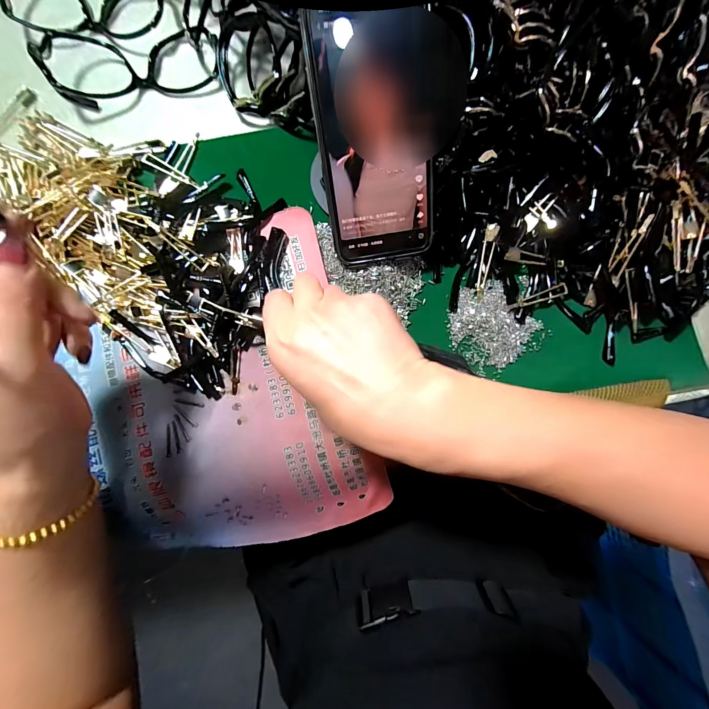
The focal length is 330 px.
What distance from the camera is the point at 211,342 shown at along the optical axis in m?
0.260

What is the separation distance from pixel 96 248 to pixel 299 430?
0.224 meters

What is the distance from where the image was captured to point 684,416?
179 mm

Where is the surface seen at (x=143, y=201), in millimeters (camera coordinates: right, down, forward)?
(-181, -131, 280)

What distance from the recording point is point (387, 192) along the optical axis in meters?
0.244

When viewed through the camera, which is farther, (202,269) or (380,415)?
(202,269)

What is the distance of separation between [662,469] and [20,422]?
0.321 meters

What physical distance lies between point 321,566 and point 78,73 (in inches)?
21.32

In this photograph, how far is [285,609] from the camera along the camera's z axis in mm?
379

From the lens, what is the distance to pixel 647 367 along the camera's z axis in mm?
277

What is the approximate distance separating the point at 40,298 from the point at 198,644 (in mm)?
1325

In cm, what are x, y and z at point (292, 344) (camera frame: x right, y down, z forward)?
(-3.6, -0.5, 18.6)

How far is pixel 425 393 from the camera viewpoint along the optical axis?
165 millimetres

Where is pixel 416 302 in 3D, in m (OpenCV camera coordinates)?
(0.053, -0.045, 0.282)

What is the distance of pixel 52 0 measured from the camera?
0.310 m

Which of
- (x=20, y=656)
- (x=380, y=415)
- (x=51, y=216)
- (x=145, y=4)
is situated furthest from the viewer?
(x=145, y=4)

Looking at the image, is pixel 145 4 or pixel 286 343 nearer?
pixel 286 343

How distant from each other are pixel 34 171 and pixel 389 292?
32.6 cm

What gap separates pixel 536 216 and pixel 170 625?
1.396 meters

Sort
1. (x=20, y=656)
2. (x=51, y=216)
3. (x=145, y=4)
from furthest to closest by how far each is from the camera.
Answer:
(x=145, y=4) → (x=51, y=216) → (x=20, y=656)

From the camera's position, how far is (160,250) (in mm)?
262

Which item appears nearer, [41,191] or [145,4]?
[41,191]

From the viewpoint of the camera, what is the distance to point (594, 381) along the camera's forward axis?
279 mm
